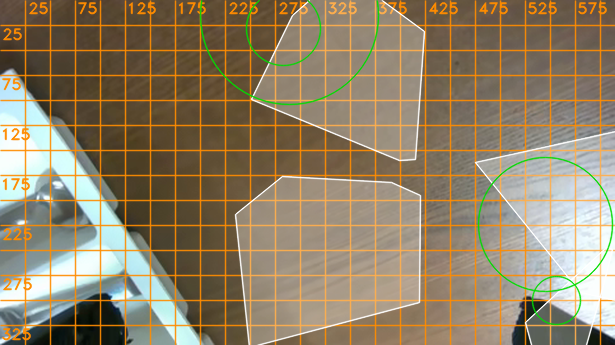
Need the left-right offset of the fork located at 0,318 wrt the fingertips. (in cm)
Left: 26.7 centimetres.

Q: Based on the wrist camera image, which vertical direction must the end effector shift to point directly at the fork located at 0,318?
Down.

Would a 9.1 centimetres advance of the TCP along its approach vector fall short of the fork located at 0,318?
Yes.

